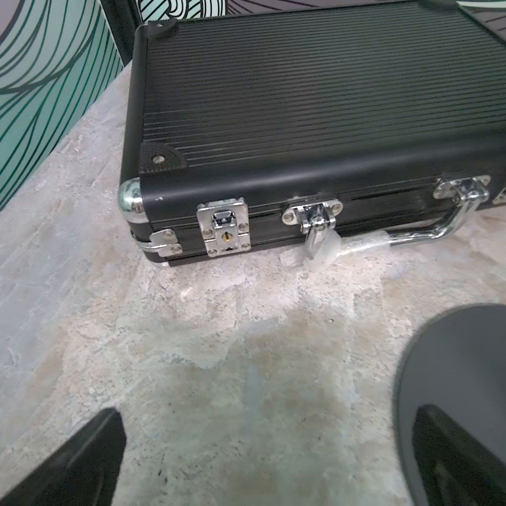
Right now, the black latched case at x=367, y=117 is 7 in from the gripper tips.
